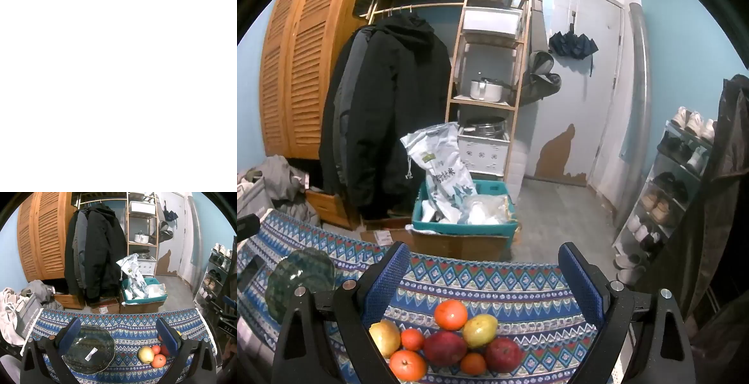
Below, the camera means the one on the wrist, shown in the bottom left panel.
**Question:** depth of the spot at (190, 305)
**Answer:** ~102.7 cm

**Question:** The spot at (99, 291) vs the spot at (84, 339): is the first one farther from the camera?
**Answer:** Yes

**Question:** Which is nearer to us in this shot, the spot at (79, 340) or the spot at (78, 360)?
**Answer:** The spot at (78, 360)

**Question:** Report the depth value at the spot at (105, 242).
**Answer:** ~56.5 cm

**Question:** Estimate the camera's range to the spot at (156, 246).
**Answer:** ~74.4 cm

**Question:** What's the 3D distance the spot at (99, 291) to the spot at (79, 340)?
**Answer:** ~42.5 cm

**Question:** Using depth, how far is the spot at (190, 305) from the spot at (156, 246)?
**Answer:** ~100.8 cm

